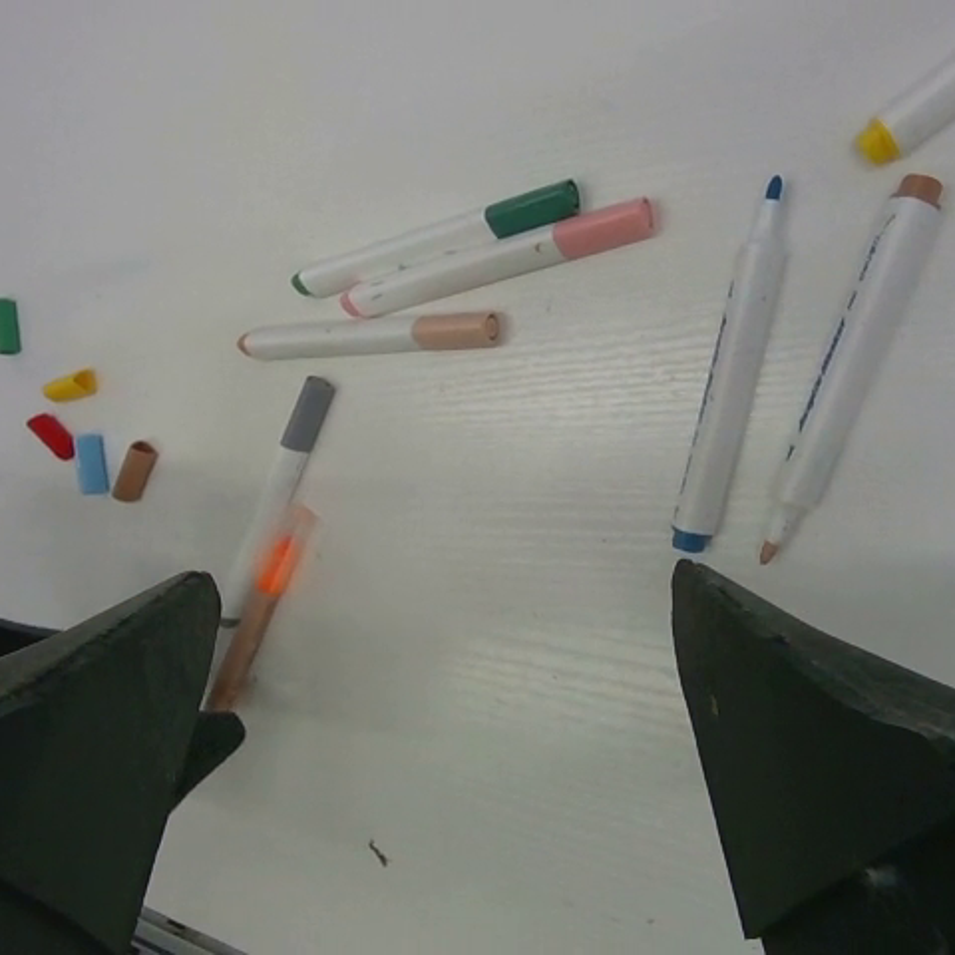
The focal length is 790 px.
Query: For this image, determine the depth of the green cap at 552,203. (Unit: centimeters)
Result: 25.7 centimeters.
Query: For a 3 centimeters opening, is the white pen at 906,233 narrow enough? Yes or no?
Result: Yes.
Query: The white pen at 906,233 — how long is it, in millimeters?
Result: 113 millimeters.
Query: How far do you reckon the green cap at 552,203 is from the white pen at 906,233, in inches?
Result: 4.1 inches.
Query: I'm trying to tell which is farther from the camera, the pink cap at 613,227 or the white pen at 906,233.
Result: The pink cap.
